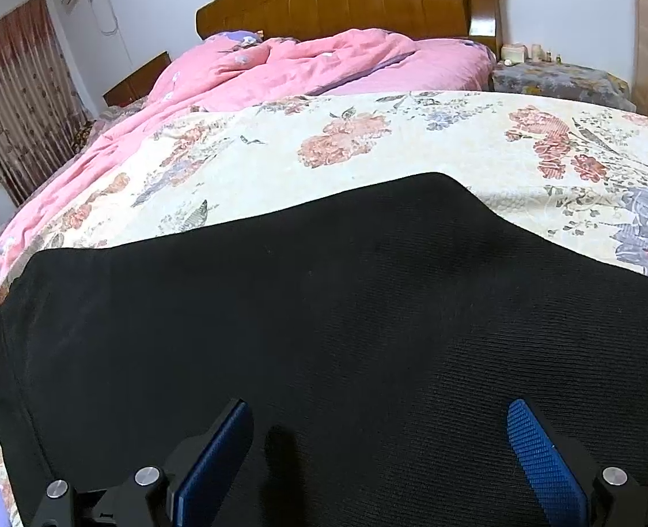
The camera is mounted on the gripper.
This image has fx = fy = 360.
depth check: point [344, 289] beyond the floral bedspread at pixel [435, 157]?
Nope
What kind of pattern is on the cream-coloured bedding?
Flowers and leaves
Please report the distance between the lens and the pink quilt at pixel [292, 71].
About 0.964 m
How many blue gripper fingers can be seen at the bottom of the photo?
There are two blue gripper fingers.
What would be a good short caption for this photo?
Robot gripper over black fabric in a bedroom
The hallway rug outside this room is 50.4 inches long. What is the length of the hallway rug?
50.4 inches
